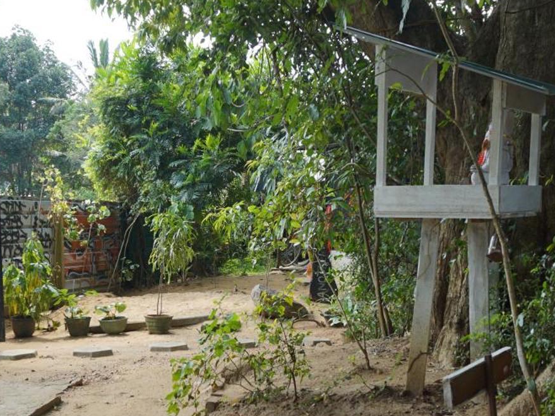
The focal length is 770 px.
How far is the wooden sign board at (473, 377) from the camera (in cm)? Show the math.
Edges: (443, 394), (512, 358)
Real span: about 26.0 cm
Span in pixels = sqrt((512 - 443)^2 + (394 - 358)^2) = 78 px
Distance = focal length * real span / span in pixels = 770 * 26.0 / 78 = 256.7 cm
